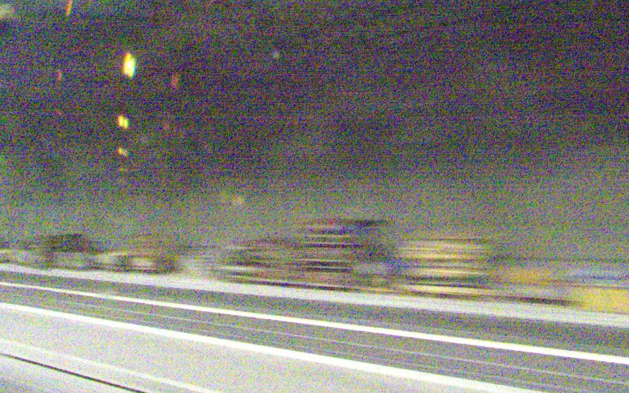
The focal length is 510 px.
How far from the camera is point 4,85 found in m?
18.2

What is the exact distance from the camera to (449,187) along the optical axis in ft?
35.1

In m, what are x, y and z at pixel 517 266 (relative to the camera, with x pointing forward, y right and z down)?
(9.64, 3.96, 1.31)

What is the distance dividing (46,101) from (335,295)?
12554 mm

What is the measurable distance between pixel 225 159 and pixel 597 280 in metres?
9.96

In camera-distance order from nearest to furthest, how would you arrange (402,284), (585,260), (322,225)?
(585,260) → (402,284) → (322,225)

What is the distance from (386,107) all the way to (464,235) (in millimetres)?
3347

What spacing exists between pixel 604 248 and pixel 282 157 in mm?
7777

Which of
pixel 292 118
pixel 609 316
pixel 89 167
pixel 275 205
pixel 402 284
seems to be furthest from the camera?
pixel 89 167

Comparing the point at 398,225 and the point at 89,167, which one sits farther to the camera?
the point at 89,167

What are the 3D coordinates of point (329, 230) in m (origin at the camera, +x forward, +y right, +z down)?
(10.66, 0.32, 0.67)

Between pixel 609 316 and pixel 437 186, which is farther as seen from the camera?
pixel 437 186

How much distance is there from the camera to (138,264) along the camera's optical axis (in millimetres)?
15089

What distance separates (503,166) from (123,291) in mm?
8498

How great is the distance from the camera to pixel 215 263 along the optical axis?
13914mm

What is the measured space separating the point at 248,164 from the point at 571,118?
8.20 metres

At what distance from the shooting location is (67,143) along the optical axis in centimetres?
1879

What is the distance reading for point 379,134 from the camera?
11462 millimetres

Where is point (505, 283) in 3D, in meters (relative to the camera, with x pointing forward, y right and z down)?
(8.65, 3.33, 1.46)

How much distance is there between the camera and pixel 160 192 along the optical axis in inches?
655

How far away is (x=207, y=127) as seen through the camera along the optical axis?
1453 centimetres

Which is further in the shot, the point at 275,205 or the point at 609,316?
the point at 275,205

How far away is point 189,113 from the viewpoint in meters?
14.6
